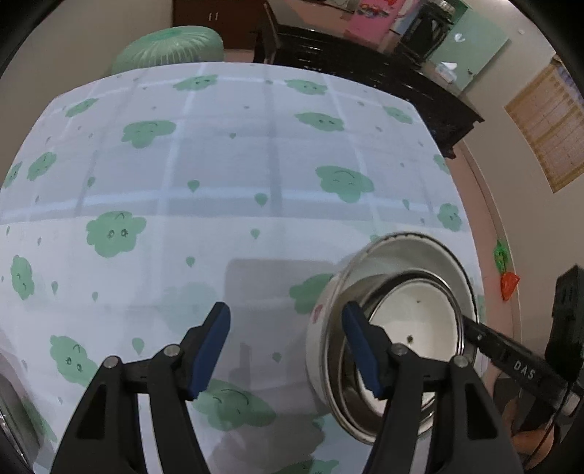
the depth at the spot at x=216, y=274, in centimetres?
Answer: 16.9 cm.
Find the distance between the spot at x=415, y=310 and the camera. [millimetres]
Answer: 152 mm.
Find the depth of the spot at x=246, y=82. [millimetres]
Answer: 251 mm.
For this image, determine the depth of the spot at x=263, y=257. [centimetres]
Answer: 18.2 cm.
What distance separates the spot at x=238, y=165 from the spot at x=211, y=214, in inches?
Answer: 2.3 in.
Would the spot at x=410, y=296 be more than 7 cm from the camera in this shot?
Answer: Yes.
